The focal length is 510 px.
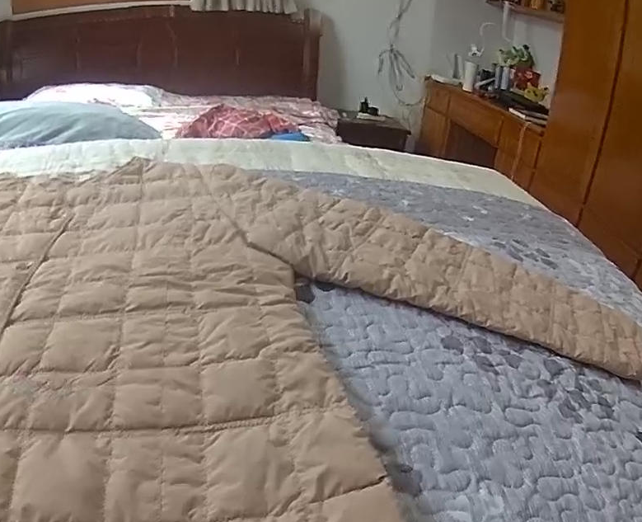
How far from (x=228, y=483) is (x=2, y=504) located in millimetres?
122

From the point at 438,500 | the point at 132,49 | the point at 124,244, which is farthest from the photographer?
the point at 132,49

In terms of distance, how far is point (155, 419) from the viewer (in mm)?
270

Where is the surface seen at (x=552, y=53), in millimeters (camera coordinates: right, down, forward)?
(1462, -1340, 2701)

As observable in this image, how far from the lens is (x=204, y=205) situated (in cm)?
54.2

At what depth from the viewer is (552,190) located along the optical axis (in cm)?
203.1

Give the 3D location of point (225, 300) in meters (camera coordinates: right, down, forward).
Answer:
(-0.074, 0.030, 0.386)

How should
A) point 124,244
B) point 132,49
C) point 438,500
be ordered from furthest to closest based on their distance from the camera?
point 132,49, point 124,244, point 438,500

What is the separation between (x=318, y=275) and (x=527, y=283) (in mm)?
233

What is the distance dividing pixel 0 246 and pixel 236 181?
0.285m

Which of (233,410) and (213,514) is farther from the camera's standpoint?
(233,410)

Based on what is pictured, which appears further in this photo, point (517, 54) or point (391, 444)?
point (517, 54)

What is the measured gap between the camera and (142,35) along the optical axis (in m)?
2.489

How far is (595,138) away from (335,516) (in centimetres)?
198.8

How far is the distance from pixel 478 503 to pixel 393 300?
0.708ft

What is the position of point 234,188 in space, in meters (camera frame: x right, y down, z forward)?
(-0.098, -0.087, 0.590)

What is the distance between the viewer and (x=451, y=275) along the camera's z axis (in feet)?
1.626

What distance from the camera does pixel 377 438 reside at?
0.311 metres

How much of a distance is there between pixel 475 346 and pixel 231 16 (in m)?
2.657

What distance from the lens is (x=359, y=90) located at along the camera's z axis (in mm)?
3019

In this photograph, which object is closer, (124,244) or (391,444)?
(391,444)

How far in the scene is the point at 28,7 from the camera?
7.463 ft

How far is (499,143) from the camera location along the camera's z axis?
240.2cm
